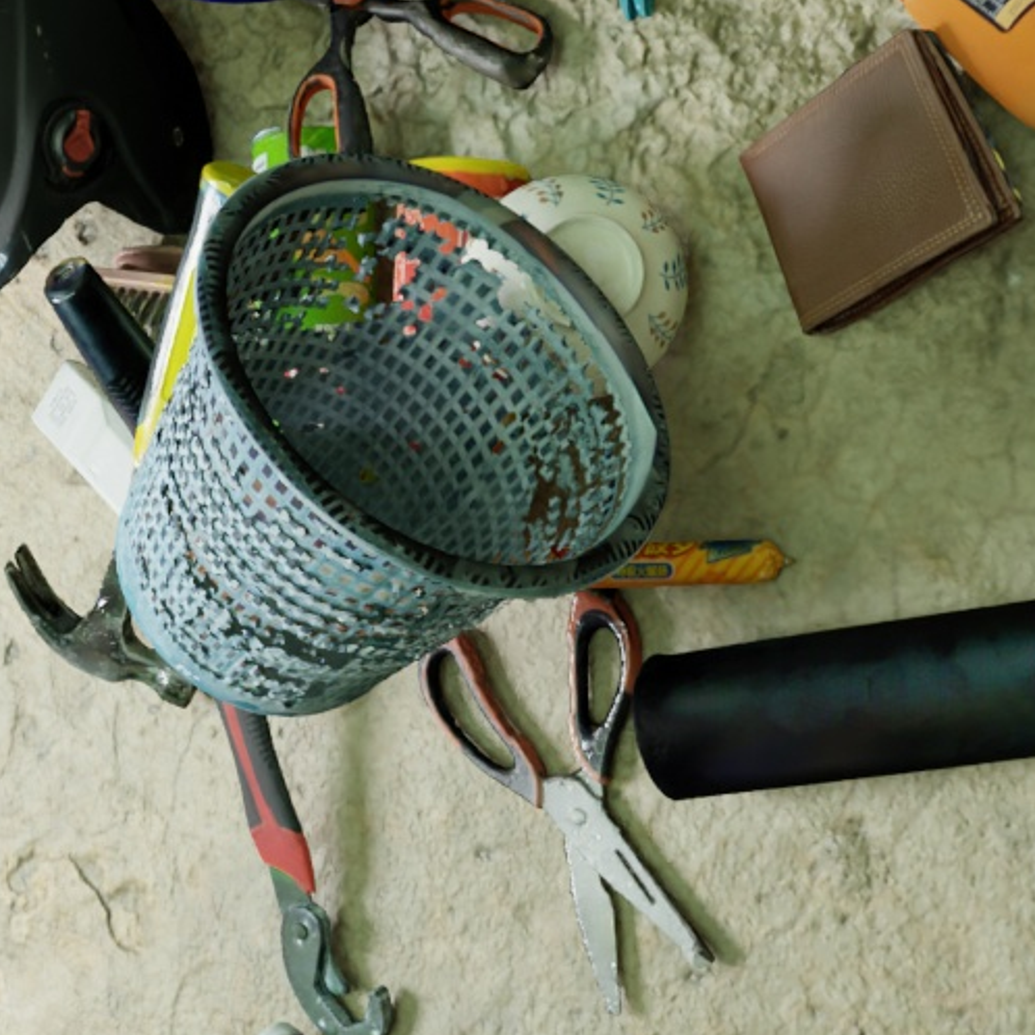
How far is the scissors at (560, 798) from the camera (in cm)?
95.2
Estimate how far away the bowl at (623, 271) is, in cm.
92.7
